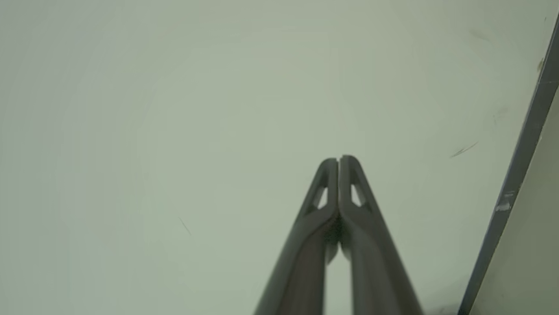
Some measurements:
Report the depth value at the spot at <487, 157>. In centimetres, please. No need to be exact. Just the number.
60
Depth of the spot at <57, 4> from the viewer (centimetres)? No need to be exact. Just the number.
45
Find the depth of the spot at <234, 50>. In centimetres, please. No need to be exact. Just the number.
48
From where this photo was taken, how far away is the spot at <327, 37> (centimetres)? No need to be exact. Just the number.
48
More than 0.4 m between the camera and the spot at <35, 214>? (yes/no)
yes
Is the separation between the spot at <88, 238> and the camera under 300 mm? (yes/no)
no
